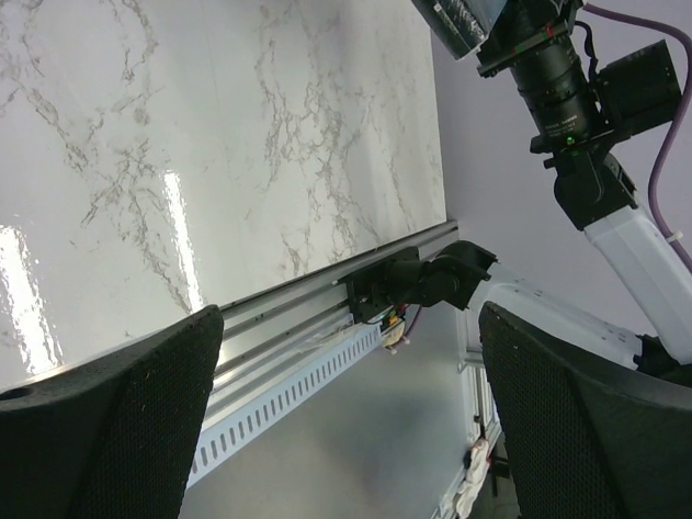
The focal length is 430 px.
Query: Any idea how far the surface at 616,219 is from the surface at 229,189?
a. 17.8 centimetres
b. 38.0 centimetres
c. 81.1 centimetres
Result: b. 38.0 centimetres
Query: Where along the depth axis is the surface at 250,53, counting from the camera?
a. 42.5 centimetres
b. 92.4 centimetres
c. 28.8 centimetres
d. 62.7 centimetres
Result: a. 42.5 centimetres
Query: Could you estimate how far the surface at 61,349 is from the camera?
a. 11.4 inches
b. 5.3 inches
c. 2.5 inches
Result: a. 11.4 inches
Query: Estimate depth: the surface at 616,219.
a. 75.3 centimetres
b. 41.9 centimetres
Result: b. 41.9 centimetres
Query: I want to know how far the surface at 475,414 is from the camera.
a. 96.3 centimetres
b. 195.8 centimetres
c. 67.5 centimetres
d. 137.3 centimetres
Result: a. 96.3 centimetres
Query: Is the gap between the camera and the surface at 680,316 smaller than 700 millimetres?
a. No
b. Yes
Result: b. Yes
